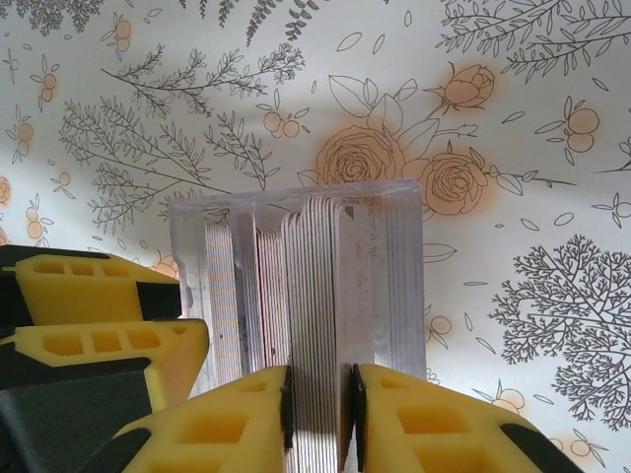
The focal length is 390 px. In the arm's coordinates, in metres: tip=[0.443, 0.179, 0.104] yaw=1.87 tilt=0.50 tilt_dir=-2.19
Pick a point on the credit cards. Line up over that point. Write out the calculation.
Credit cards: pixel (317, 276)
Spot straight below the gripper: (323, 382)
Gap right in the image ~ 0.001 m
Gap up in the image ~ 0.026 m
Image right, in the arm's axes = (cos(yaw), sin(yaw)) = (cos(1.87), sin(1.87)) = (-0.295, 0.956)
Image up, in the arm's axes = (-sin(yaw), cos(yaw)) = (-0.956, -0.295)
Move = gap right * image right + gap up * image up = 0.001 * (-0.295, 0.956) + 0.026 * (-0.956, -0.295) = (-0.025, -0.007) m
New position = tip + move = (0.443, 0.179) + (-0.025, -0.007) = (0.418, 0.172) m
Distance to move = sqrt((-0.025)**2 + (-0.007)**2) = 0.026 m
Lined up already (within 0.02 m)? 0.026 >= 0.02, so no
